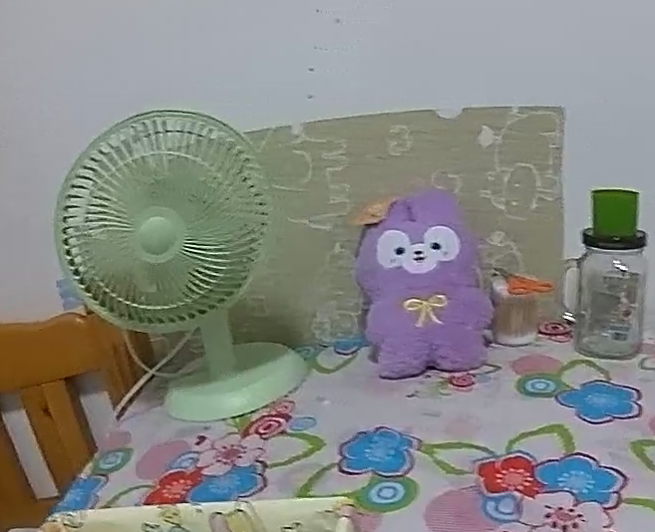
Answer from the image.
Query: I'm wondering how far point (263,92) is from point (643,492). Report lengths in inches.
Result: Roughly 24.1 in.
Query: I'm wondering how far point (421,478) is from point (575,4). Report lengths in inches.
Result: Roughly 23.1 in.
Query: I'm wondering how far point (484,350) is from point (534,496). Report lengths in inches.
Result: Roughly 9.9 in.
Query: Tell me the distance from the viewpoint to point (575,4). Report lengths in inches.
Result: Roughly 26.5 in.
